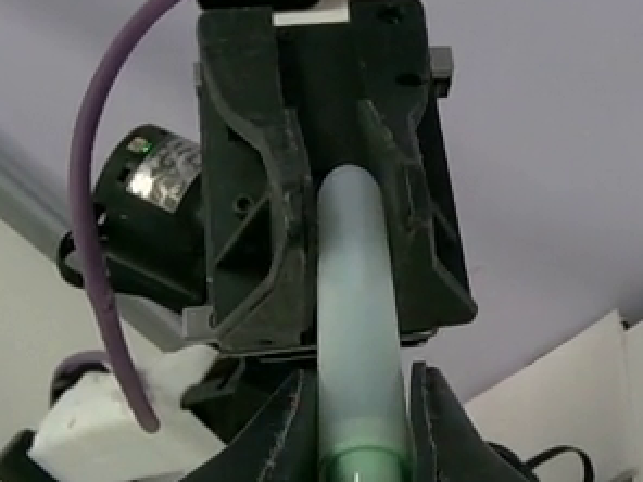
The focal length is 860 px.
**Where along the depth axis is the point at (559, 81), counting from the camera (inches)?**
roughly 23.4 in

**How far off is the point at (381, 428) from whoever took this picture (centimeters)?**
roughly 12.7 cm

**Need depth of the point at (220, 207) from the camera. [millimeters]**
roughly 238 mm

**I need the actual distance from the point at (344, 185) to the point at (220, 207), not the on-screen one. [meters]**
roughly 0.067 m

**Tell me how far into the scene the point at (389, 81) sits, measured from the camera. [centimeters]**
roughly 23.1 cm

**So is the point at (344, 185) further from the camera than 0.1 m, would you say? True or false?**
true

